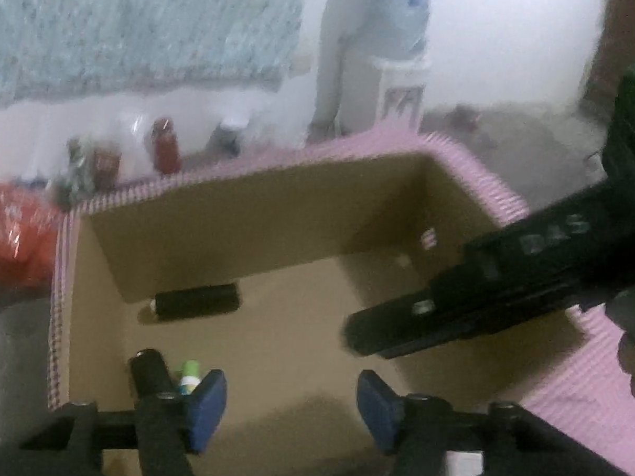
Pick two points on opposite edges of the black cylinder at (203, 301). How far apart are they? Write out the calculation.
Real size: about 8.1 cm
Edges: (152, 309), (240, 296)
Apparent size = sqrt((240 - 152)^2 + (309 - 296)^2) = 89 px
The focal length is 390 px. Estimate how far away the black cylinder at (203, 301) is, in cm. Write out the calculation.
Depth = focal length * real size / apparent size = 390 * 8.1 / 89 = 35.5 cm
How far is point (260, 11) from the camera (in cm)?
111.1
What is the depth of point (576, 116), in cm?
206.6
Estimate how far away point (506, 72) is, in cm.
171.6
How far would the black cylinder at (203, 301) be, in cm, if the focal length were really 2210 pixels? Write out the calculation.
Depth = focal length * real size / apparent size = 2210 * 8.1 / 89 = 201.1 cm
